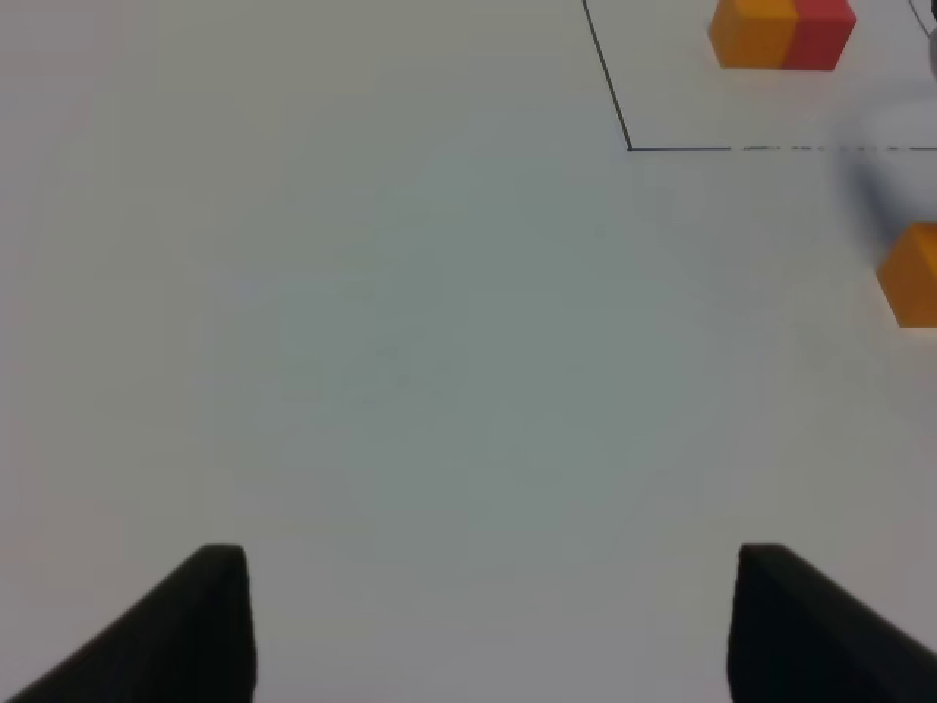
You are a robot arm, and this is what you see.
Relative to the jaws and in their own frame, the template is 10.2 cm to the right, 1.1 cm up and 37.9 cm forward.
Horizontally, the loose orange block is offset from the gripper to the right.
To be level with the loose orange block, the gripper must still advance 26.1 cm.
